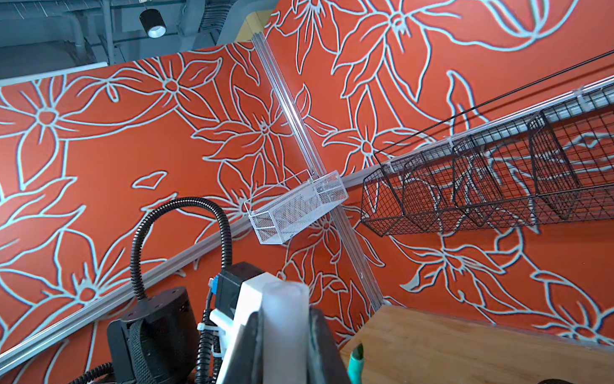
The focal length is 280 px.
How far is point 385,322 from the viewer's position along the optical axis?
870 mm

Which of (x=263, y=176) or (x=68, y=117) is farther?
(x=263, y=176)

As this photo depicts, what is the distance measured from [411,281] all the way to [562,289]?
33.8cm

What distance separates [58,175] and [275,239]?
1.708 feet

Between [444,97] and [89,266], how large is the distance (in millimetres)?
835

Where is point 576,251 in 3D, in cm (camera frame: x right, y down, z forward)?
(46.7, 9.3, 54.3)

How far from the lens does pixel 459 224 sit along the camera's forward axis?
26.96 inches

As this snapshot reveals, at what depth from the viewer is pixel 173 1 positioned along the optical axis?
2337 millimetres

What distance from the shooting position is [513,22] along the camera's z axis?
0.456 metres

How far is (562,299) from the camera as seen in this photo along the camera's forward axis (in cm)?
59.1

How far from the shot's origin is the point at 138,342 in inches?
9.26

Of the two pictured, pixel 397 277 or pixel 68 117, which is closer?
pixel 68 117

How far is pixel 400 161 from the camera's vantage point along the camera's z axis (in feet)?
2.268

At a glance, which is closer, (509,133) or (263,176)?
(509,133)

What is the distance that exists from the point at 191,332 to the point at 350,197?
0.705 metres

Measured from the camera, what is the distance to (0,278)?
1.745 ft

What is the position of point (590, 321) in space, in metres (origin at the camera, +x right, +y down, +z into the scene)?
(0.504, 0.212, 0.572)

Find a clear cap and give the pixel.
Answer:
(283, 302)
